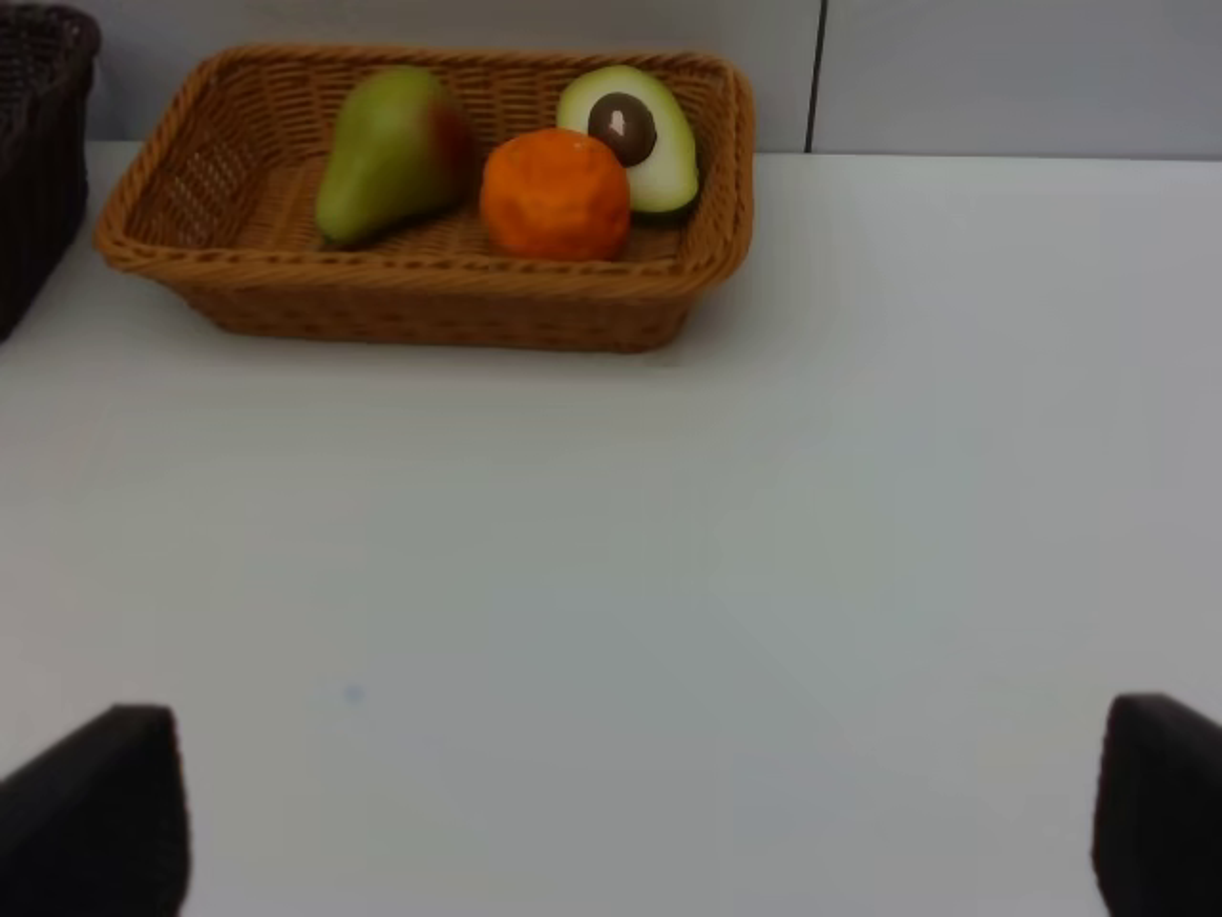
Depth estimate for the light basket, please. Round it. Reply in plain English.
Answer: Measured from the camera, the light basket is 53 centimetres away.
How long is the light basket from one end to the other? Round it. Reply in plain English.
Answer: A ruler laid along the light basket would read about 30 centimetres.
